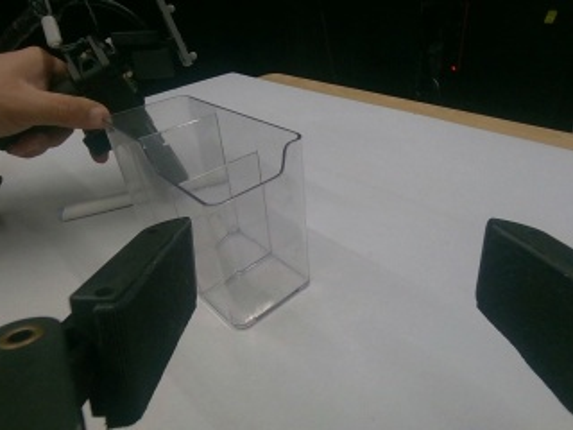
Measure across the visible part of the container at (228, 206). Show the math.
Actual size ≈ 13.7 cm
Opposite edges: (199, 99), (212, 307)
Size in pixels = sqrt((212 - 199)^2 + (307 - 99)^2) = 208 px
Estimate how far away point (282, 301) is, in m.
0.238
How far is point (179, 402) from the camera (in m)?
0.189
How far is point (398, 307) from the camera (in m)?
0.231
